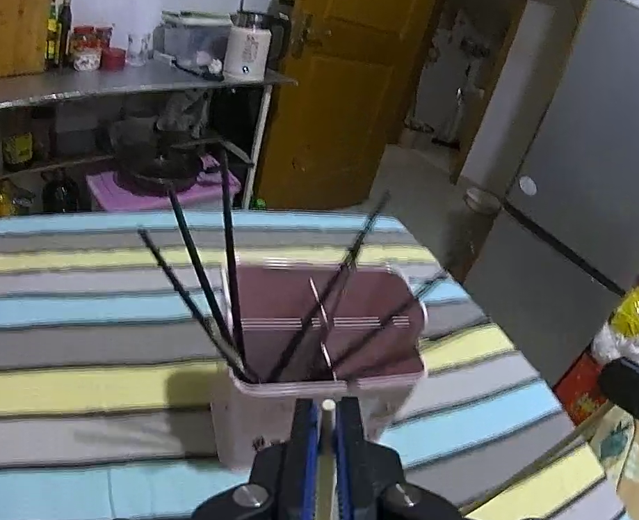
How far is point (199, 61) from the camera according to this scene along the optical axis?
1.384 meters

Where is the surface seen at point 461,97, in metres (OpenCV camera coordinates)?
(1.399, -1.643, 3.904)

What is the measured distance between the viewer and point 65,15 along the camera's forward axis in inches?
42.99

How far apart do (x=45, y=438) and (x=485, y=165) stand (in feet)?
10.737

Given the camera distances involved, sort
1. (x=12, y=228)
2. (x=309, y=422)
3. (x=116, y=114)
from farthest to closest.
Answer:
(x=116, y=114)
(x=12, y=228)
(x=309, y=422)

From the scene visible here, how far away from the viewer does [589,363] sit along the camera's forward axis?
1.228 meters

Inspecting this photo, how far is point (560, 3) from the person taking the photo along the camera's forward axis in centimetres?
220.7

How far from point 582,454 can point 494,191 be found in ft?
9.609

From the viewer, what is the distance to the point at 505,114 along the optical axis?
2.811 metres

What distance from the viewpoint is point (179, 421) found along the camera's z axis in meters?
0.334

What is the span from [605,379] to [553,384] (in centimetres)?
135.5

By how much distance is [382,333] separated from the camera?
32.5 centimetres

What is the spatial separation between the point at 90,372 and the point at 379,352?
26.2cm

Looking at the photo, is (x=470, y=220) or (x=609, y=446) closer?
(x=609, y=446)

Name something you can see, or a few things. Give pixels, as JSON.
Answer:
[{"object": "thin white chopstick", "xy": [325, 491]}]

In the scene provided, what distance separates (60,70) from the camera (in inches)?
44.75

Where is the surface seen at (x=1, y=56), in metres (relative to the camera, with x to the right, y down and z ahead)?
(-1.039, -0.703, 0.998)

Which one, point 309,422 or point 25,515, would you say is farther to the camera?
point 25,515
